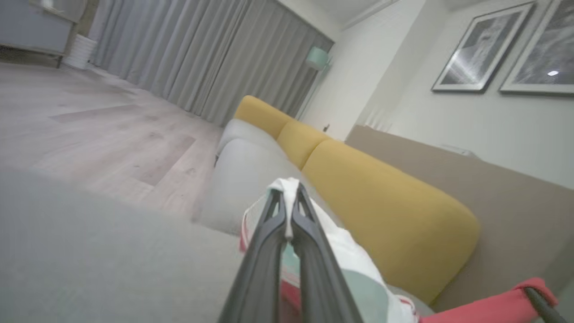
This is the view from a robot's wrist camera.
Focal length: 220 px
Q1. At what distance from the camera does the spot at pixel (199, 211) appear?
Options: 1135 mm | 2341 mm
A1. 1135 mm

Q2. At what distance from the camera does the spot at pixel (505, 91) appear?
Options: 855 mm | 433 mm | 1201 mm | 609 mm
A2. 1201 mm

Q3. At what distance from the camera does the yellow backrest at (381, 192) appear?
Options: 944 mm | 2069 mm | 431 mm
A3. 944 mm

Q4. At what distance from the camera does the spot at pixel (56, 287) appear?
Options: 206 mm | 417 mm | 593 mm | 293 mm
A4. 206 mm

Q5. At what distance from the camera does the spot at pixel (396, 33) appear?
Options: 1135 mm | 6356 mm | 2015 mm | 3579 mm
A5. 2015 mm

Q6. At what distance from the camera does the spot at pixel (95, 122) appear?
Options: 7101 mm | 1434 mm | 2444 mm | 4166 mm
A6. 1434 mm

